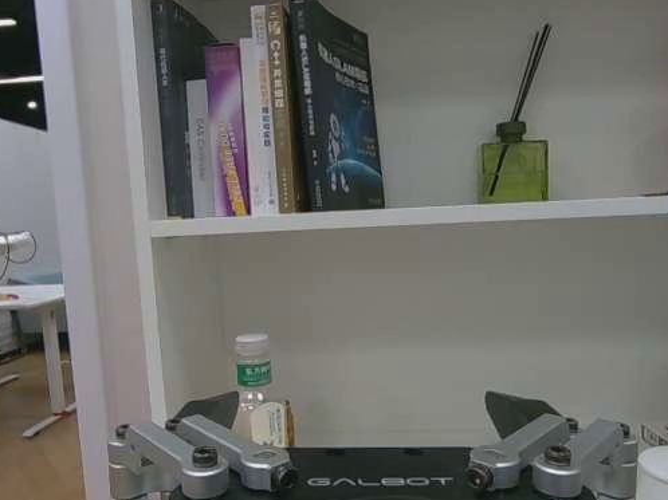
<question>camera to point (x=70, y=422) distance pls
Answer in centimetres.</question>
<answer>Around 271.8 centimetres.</answer>
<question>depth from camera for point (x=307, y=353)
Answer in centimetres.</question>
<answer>83.0 centimetres, roughly.</answer>
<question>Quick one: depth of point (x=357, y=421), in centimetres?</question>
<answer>Around 82.8 centimetres.</answer>
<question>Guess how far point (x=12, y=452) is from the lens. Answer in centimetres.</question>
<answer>267.5 centimetres from the camera.</answer>
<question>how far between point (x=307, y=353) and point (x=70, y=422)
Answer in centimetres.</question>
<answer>approx 243.6 centimetres</answer>
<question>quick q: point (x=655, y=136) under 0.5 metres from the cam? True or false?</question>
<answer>False</answer>
